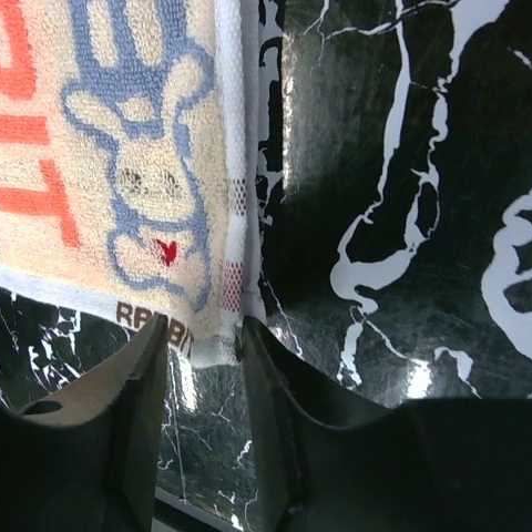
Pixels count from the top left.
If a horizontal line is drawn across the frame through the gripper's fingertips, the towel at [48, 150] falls above it.
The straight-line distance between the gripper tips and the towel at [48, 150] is 0.082 metres.
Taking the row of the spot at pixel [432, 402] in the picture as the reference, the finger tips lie above it.
